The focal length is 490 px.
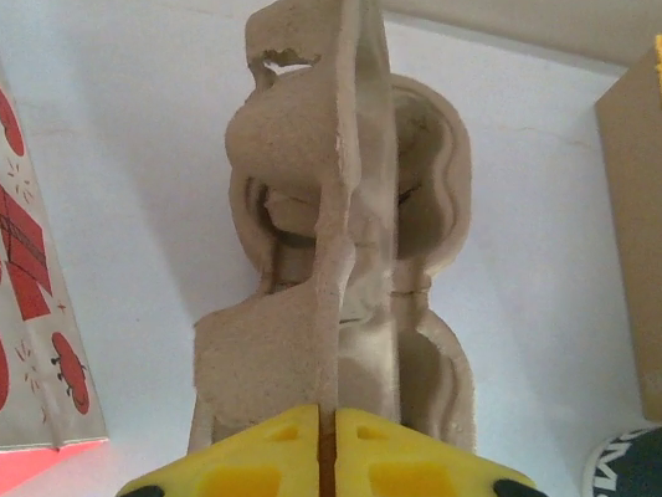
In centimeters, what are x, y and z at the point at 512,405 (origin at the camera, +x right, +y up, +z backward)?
(9.5, -8.3, -25.7)

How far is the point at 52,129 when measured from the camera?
28.2cm

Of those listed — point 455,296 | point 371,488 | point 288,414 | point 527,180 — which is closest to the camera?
point 371,488

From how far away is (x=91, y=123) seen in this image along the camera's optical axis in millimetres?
286

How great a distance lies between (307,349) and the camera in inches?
4.05

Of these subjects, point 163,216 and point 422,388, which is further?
point 163,216

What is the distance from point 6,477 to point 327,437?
0.460 ft

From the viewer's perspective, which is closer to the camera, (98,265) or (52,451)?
(52,451)

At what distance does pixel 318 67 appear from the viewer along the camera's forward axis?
128 millimetres

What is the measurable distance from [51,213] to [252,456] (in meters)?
0.24

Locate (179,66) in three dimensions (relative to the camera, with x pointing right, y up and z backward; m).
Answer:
(-0.096, 0.115, -0.307)

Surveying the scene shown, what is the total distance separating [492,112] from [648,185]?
101mm

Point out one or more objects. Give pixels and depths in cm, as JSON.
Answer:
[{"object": "brown pulp cup carrier", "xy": [296, 328], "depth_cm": 10.7}]

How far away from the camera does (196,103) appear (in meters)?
0.30

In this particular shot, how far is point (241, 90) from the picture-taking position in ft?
1.00

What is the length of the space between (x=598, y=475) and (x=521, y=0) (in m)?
0.30

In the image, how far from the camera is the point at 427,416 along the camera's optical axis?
0.621ft

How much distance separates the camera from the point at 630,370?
0.890 ft
